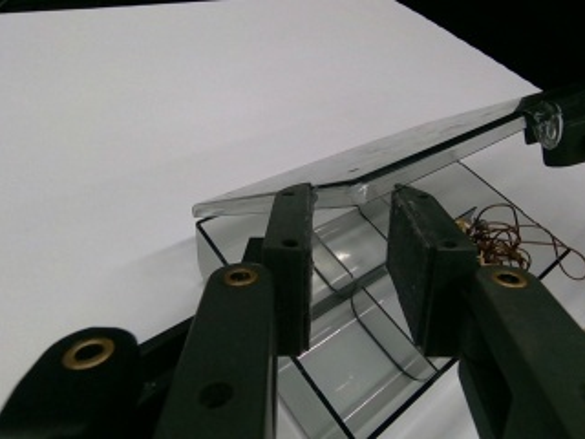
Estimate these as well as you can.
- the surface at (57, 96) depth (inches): 12.4
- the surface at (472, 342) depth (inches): 2.7
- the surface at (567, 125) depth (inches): 7.5
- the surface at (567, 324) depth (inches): 2.1
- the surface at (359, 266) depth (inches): 9.8
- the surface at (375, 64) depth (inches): 17.6
